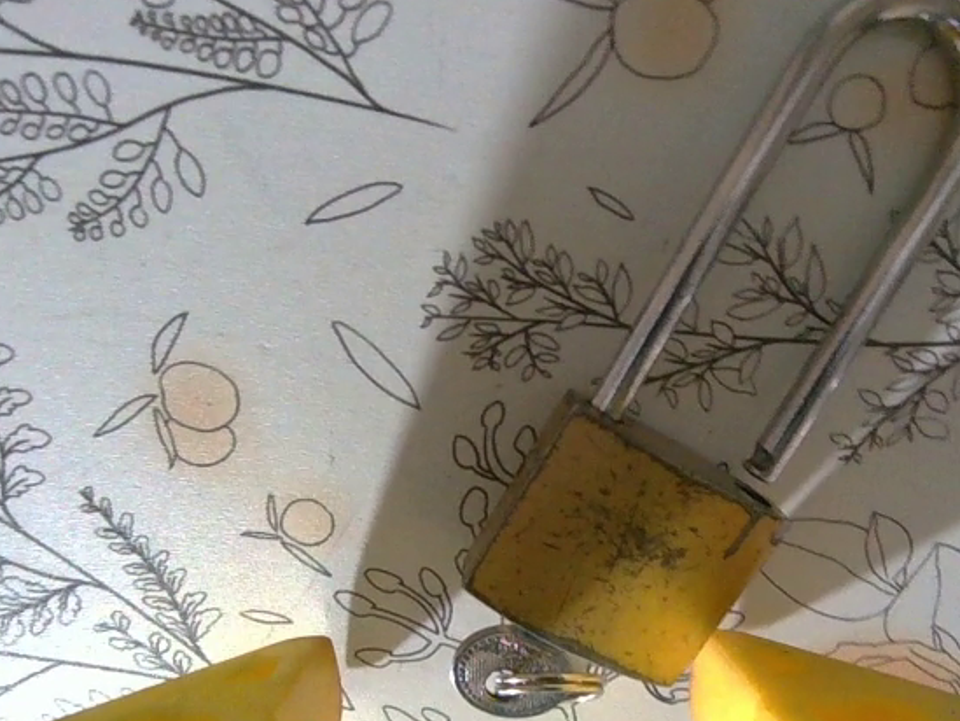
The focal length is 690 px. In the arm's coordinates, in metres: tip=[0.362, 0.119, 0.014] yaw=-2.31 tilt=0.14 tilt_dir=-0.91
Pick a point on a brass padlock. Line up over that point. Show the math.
Brass padlock: pixel (619, 546)
Spot straight below the gripper: (515, 660)
Error right in the picture ≈ 0.012 m
Error up in the picture ≈ 0.023 m
Picture right, in the arm's axes = (cos(yaw), sin(yaw)) = (cos(-2.31), sin(-2.31)) = (-0.674, -0.739)
Picture up, in the arm's axes = (-sin(yaw), cos(yaw)) = (0.739, -0.674)
Move = error right × picture right + error up × picture up = 0.012 × (-0.674, -0.739) + 0.023 × (0.739, -0.674) = (0.009, -0.024) m
New position = tip + move = (0.362, 0.119) + (0.009, -0.024) = (0.371, 0.095) m
Length of the move = √(0.009² + (-0.024)²) = 0.026 m
Already lined up (within 0.02 m)? 0.026 ≥ 0.02, so no
